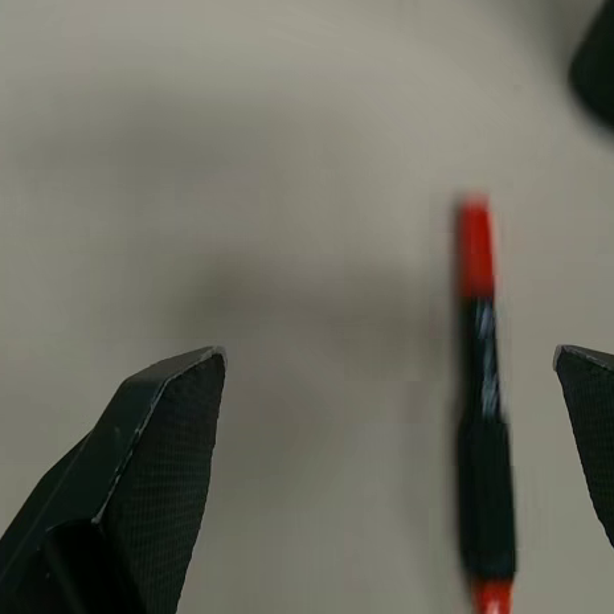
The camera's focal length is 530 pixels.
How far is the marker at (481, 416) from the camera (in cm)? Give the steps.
Real size ≈ 1.3 cm
Edge pixels: (457, 418), (504, 415)
Apparent size = √((504 − 457)² + (418 − 415)²) = 47 px
Distance = focal length × real size / apparent size = 530 × 1.3 / 47 = 14.7 cm
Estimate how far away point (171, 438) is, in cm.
7.3
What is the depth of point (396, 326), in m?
0.158
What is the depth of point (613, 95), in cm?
17.3
